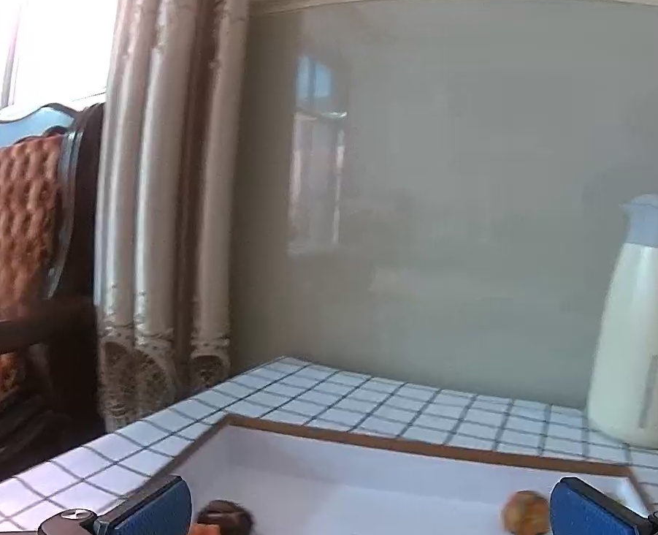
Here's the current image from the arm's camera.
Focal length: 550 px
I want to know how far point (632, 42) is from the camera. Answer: 60.5 centimetres
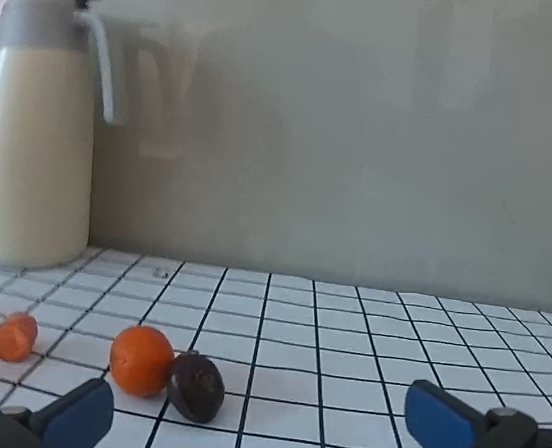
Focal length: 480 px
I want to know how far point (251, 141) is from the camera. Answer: 52.0 centimetres
